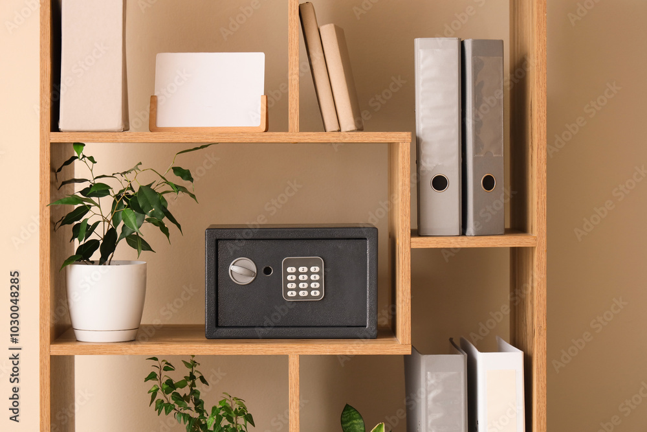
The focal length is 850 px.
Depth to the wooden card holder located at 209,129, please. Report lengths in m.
1.40
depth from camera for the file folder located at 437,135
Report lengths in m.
1.41
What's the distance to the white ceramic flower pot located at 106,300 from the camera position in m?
1.39
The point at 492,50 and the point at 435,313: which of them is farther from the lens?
point at 435,313
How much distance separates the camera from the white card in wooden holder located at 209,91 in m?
1.42
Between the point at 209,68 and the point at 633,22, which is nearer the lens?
point at 209,68
